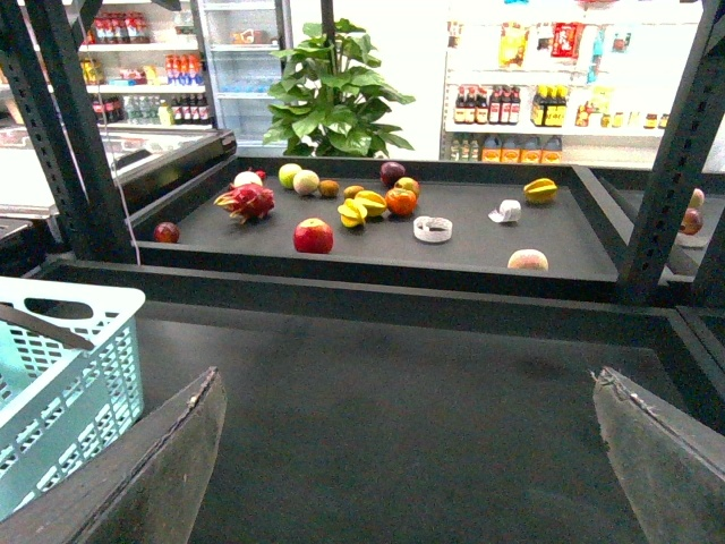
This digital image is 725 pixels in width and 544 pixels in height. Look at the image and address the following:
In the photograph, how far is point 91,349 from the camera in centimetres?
49.5

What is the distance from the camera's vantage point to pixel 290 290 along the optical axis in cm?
85.7

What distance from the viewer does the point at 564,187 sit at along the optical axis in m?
1.46

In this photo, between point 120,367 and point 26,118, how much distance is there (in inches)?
22.44

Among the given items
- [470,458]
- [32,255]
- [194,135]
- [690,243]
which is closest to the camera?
[470,458]

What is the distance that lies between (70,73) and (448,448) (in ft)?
2.93

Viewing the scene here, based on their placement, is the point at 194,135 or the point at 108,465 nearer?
the point at 108,465

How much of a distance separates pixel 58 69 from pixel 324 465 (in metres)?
0.81

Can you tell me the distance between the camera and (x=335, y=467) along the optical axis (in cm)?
58.7

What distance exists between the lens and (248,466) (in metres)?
0.59

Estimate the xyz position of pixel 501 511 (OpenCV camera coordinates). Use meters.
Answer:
(0.163, 0.278, 0.531)

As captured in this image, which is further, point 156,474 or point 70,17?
point 70,17

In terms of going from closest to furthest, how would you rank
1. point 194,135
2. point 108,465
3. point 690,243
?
point 108,465, point 690,243, point 194,135

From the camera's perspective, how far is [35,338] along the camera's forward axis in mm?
625

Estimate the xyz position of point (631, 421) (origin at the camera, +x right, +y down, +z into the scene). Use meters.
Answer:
(0.052, 0.028, 0.087)

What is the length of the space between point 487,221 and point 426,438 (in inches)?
30.41

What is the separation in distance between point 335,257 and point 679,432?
0.89 metres

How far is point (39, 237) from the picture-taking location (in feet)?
3.09

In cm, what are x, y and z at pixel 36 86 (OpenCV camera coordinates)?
(-57.5, -33.6, 78.7)

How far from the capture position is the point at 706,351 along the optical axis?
2.188 ft

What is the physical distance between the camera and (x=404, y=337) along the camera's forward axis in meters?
0.81

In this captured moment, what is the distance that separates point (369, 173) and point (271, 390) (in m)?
1.04
